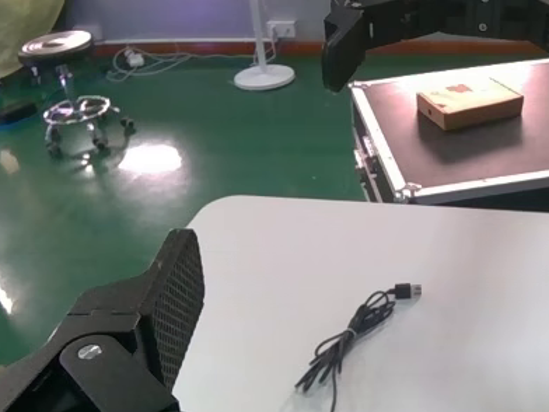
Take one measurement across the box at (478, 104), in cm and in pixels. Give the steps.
True size ≈ 26.9 cm
Edge pixels: (417, 107), (522, 102)
Size in the image = √((522 - 417)² + (107 - 102)²) = 105 px
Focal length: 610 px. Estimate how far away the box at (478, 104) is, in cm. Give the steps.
Depth = focal length × true size / size in the image = 610 × 26.9 / 105 = 156.3 cm
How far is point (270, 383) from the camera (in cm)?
58.3
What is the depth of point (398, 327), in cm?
63.9
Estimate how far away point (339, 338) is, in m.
0.618
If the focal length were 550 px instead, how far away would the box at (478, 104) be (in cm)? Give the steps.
Depth = focal length × true size / size in the image = 550 × 26.9 / 105 = 140.9 cm
